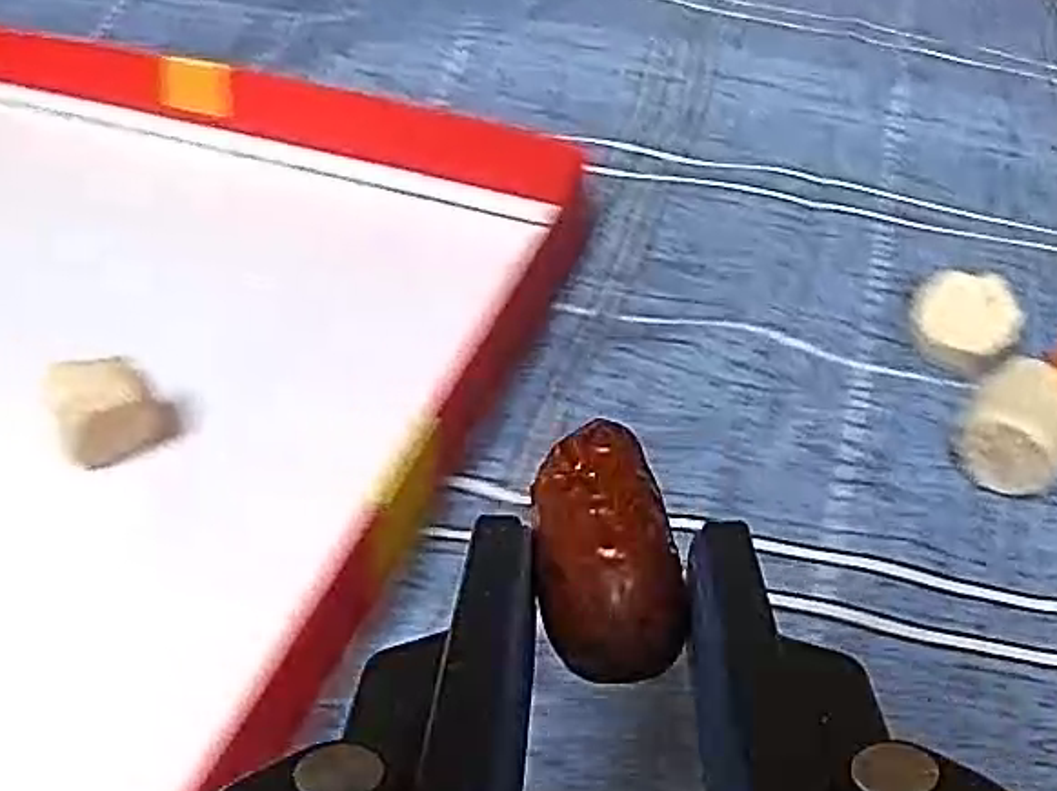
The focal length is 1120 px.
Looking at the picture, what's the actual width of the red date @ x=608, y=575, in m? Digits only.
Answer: 0.015
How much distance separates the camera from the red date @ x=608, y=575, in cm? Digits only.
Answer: 11.2
